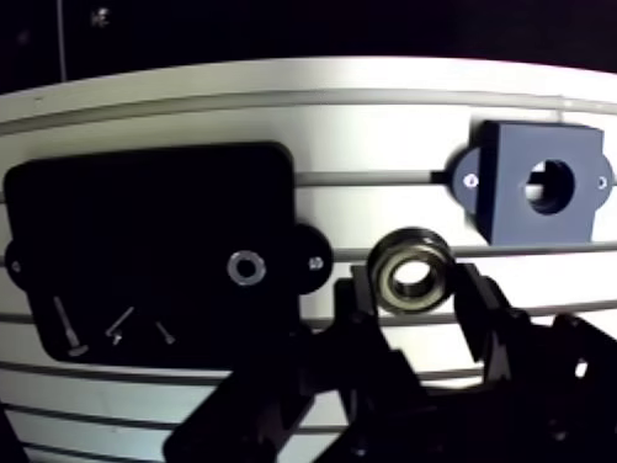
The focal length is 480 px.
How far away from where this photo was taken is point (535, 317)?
0.32 meters

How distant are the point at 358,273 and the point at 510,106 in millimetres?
174

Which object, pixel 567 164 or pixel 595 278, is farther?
pixel 595 278

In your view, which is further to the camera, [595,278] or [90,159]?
[595,278]

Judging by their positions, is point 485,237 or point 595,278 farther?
point 595,278

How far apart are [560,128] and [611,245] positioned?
0.12 meters

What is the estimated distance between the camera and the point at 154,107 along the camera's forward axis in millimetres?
278

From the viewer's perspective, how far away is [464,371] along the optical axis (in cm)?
33.5

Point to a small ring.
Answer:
(245,265)

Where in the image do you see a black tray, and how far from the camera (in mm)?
[150,235], 295 mm

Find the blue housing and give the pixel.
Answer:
[538,185]

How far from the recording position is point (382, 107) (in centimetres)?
27.0

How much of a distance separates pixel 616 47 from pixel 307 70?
0.687 ft

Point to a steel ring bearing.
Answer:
(415, 267)

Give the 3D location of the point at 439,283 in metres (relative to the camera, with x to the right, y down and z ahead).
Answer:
(0.050, 0.020, 0.175)

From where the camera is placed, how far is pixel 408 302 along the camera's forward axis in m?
0.18

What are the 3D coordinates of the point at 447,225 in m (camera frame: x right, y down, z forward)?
(0.089, -0.004, 0.293)

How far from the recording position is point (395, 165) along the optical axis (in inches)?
11.06

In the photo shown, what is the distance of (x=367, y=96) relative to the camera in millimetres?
274

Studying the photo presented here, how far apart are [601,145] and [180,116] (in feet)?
0.85

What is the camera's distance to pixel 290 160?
0.912ft
